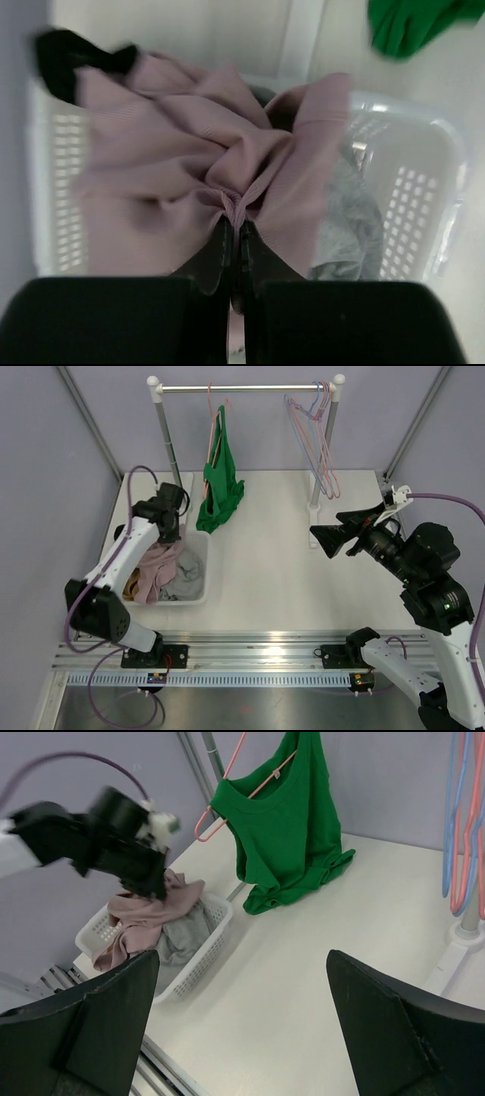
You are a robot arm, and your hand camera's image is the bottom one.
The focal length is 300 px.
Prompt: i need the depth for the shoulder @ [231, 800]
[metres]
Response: About 0.476m from the camera.

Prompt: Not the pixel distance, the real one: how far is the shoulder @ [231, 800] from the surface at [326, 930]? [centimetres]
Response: approx 34.0cm

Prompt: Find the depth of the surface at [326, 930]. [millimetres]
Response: Depth: 646mm.

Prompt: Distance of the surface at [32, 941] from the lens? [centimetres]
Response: I'd say 77.6cm.

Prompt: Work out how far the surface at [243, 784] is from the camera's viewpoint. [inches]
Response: Roughly 19.5in.

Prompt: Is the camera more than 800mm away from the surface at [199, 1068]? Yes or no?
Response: no

